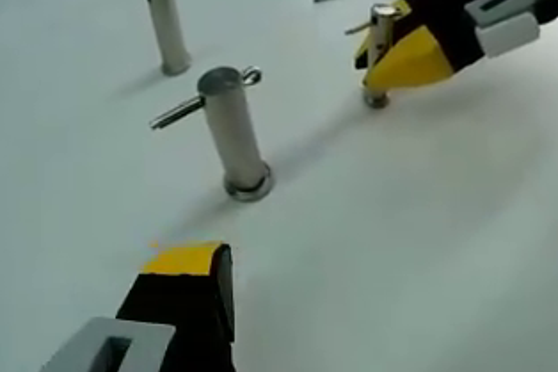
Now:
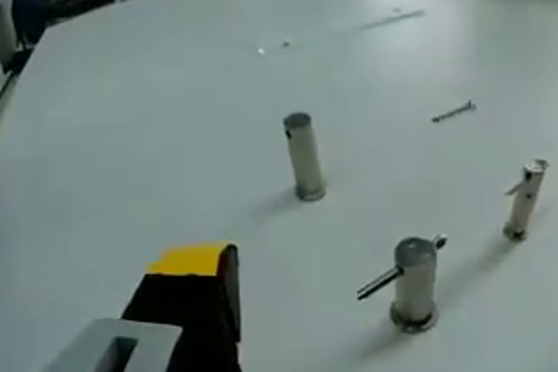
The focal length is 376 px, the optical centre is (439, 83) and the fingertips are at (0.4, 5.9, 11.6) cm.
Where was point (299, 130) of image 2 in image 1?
out of view
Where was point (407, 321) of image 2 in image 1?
[237, 187]
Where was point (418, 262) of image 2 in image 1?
[221, 91]
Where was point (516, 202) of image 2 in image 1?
[367, 52]
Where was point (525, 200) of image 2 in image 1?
[376, 51]
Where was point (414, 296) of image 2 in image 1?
[239, 157]
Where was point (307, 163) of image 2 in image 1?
[168, 28]
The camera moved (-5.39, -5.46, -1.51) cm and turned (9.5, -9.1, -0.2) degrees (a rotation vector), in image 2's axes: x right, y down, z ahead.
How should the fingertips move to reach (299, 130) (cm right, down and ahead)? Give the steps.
In image 1: out of view, so can't triangulate
Estimated depth ~ 22.8 cm
Right of the camera ~ -9.0 cm
Down from the camera ~ 3.0 cm
From the fingertips = (right, down, depth) - fingertips = (-9.0, 3.0, 22.8) - (0.4, 5.9, 11.6) = (-9.4, -2.9, 11.2) cm
Between the fingers? no
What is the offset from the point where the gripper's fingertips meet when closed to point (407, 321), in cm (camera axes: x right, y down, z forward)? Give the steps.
In image 1: (237, 187)
Lens distortion: too large to triangulate
Estimated depth ~ 17.4 cm
Right of the camera ~ -1.7 cm
Down from the camera ~ 12.9 cm
From the fingertips = (right, down, depth) - fingertips = (-1.7, 12.9, 17.4) - (0.4, 5.9, 11.6) = (-2.1, 7.0, 5.8) cm
Between the fingers? no
